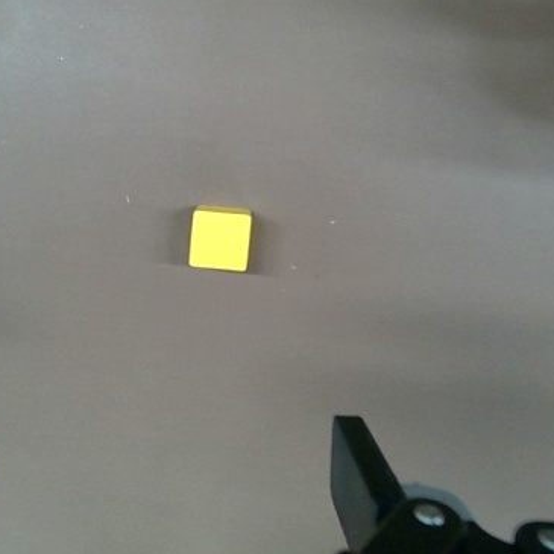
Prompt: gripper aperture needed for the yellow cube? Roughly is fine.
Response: ~5 cm

